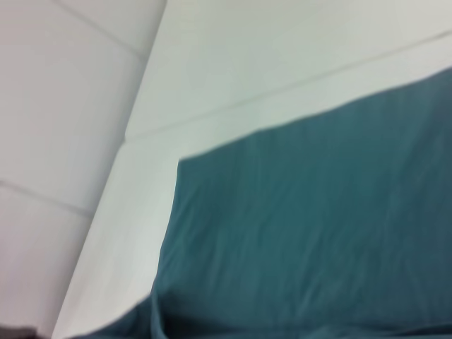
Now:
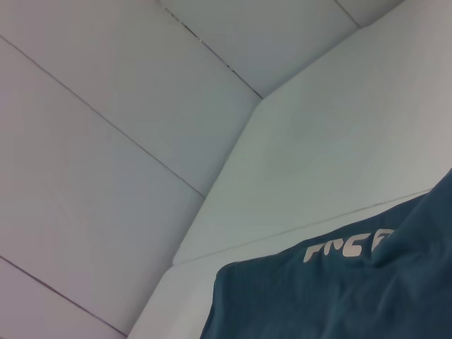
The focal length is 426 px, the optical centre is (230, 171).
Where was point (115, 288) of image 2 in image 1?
[68, 171]
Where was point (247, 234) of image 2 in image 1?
[202, 106]
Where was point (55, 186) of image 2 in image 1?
out of view
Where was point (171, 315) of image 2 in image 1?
[134, 192]
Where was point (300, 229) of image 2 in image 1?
[260, 100]
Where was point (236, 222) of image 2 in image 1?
[187, 92]
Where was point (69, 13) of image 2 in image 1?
out of view
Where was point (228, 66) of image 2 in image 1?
out of view
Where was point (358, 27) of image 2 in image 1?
out of view
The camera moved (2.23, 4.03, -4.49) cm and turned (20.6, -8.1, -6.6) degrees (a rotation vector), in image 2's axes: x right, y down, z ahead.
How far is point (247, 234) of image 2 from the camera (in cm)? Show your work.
Same point in image 1: (202, 106)
Lens distortion: small
With the camera's turn undone = (202, 106) rotated by (-20.6, 8.1, 6.6) degrees = (262, 262)
Disparity in y = 262 - 234 = 28 px
Pixels from centre = 262 - 171 = 91 px
Depth = (focal length * move down - pixels from centre * move ahead) / disparity = (426 * 4.03 - 91 * (-4.49)) / 28 = (1716.78 - (-408.59)) / 28 = 2125.37 / 28 = 75.9 cm
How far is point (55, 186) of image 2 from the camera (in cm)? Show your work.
Same point in image 1: out of view, so can't triangulate
Depth by eye ~ 93.9 cm
